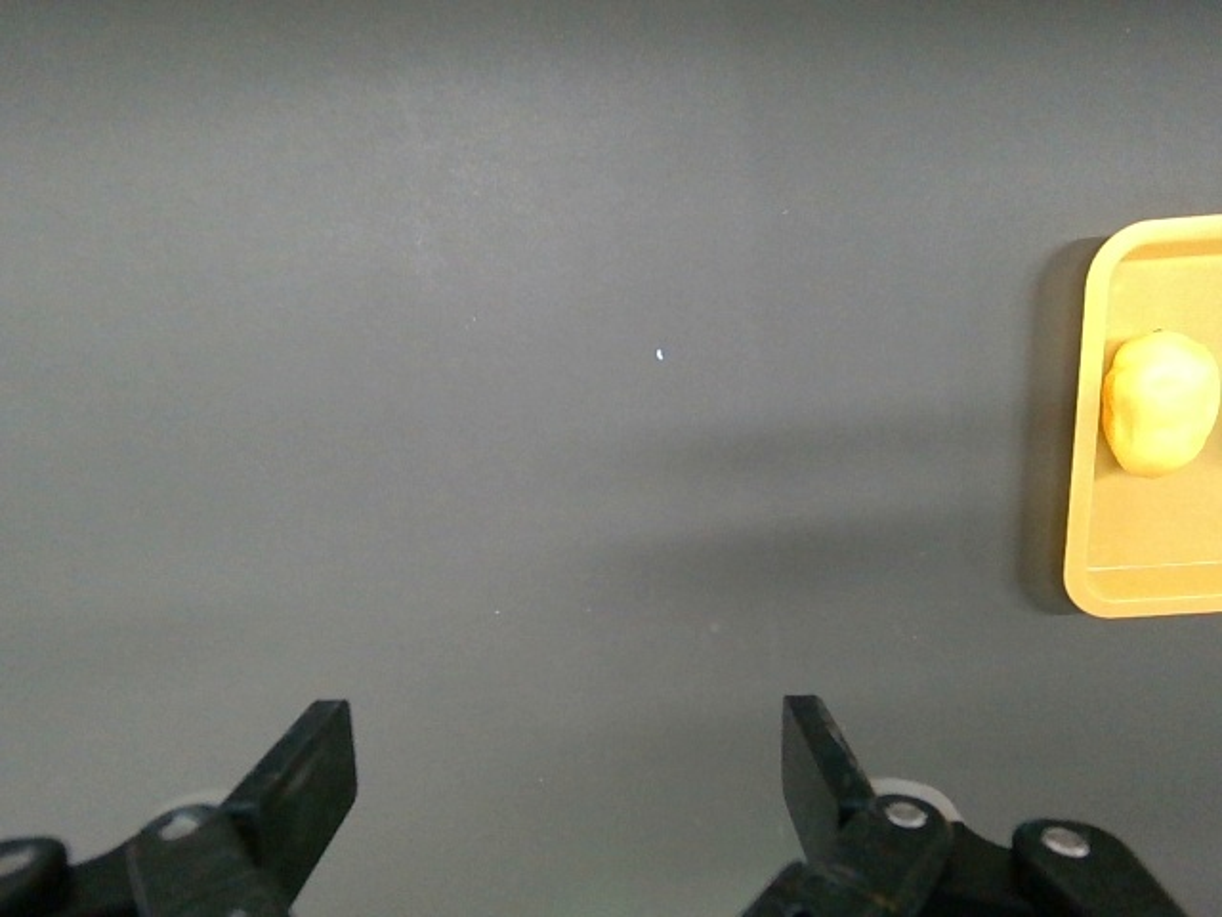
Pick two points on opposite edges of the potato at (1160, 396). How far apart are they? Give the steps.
Real size ≈ 9.1 cm
Opposite edges: (1160, 329), (1160, 474)
Size in pixels = 474 − 329 = 145 px
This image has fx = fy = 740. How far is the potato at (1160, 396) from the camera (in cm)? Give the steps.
Depth = focal length × real size ÷ size in pixels = 740 × 9.1 ÷ 145 = 46.4 cm
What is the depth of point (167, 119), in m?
0.467
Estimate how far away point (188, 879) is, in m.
0.091
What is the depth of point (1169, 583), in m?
0.514
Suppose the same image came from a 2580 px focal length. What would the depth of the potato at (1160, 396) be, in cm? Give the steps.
Depth = focal length × real size ÷ size in pixels = 2580 × 9.1 ÷ 145 = 161.9 cm
